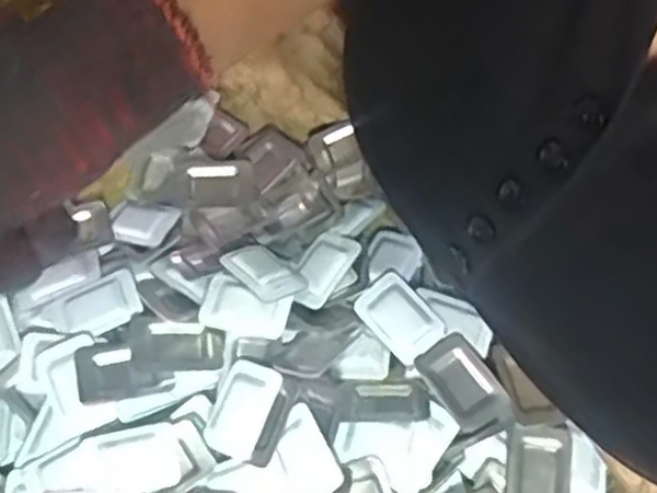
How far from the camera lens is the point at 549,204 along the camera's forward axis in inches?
10.34

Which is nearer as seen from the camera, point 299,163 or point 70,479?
point 70,479

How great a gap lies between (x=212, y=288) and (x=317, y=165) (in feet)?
0.31

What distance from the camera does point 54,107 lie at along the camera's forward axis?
0.28m

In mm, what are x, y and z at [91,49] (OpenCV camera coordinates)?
(-84, -70, 283)

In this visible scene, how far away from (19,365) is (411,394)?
0.574 ft

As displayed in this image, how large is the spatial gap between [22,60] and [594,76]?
0.19m

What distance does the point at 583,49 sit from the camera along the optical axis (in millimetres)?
237

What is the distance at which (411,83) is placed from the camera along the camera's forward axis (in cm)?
29.2

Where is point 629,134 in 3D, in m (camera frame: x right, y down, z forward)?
(0.090, -0.034, 0.234)

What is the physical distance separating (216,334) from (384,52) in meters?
0.15

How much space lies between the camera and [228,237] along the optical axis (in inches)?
15.52

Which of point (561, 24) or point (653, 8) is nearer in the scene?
point (653, 8)

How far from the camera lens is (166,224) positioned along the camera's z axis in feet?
1.28

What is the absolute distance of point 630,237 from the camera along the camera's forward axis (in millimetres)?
246

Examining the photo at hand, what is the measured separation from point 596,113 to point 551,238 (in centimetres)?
4.7

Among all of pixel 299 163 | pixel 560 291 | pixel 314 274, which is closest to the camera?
pixel 560 291

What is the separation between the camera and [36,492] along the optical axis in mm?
335

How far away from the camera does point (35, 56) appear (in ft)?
0.90

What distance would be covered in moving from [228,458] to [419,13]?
0.20m

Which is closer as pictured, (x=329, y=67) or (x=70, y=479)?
(x=70, y=479)

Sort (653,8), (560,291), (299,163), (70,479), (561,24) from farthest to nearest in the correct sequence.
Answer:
(299,163) > (70,479) > (560,291) > (561,24) > (653,8)

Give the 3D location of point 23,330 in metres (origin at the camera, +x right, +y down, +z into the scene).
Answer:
(-0.139, 0.038, 0.365)
